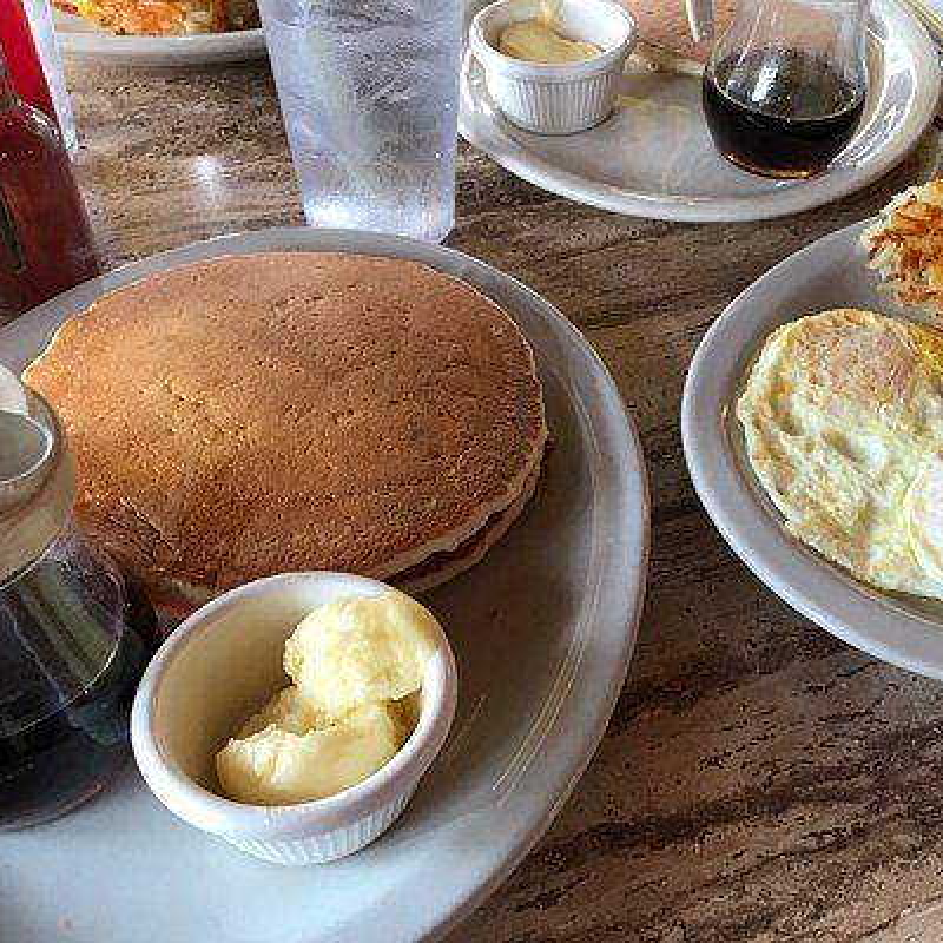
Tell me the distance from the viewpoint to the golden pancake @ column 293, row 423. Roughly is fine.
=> 0.52m
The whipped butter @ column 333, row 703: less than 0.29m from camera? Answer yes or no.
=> no
